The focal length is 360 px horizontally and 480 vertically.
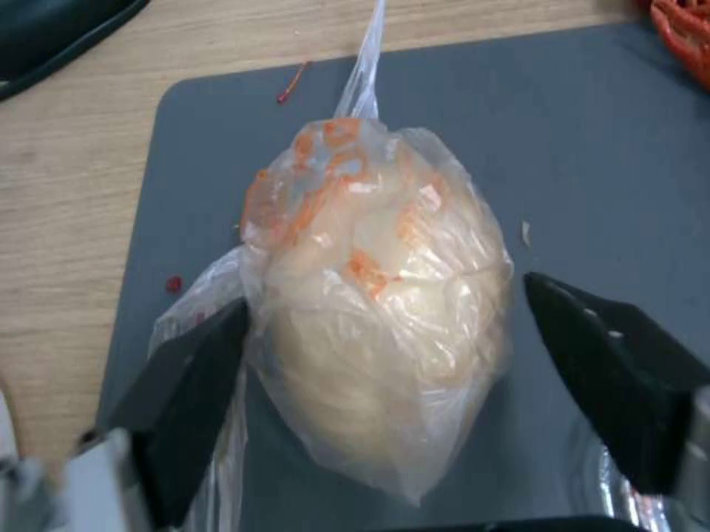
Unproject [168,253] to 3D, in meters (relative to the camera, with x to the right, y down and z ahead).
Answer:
(-0.088, -0.006, 0.170)

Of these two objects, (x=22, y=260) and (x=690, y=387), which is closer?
(x=690, y=387)

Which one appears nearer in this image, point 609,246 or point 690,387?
point 690,387

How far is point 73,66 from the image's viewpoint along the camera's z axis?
22.4cm

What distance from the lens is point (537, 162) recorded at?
0.17 metres

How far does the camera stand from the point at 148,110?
0.679 ft

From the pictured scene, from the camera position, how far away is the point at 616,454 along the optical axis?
0.09 m

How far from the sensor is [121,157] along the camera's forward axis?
19.6 cm

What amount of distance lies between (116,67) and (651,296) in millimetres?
297

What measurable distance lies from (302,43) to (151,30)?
0.340 ft

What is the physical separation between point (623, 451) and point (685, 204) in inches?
4.75

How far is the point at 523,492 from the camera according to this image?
12.2cm

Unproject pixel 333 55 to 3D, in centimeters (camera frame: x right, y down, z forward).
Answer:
(-1.2, -9.4, 21.0)

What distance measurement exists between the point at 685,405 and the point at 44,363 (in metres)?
0.22

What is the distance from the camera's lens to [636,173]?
163mm

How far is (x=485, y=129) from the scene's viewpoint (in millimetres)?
180

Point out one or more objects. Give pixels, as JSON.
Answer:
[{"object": "clear plastic bag", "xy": [373, 340]}]
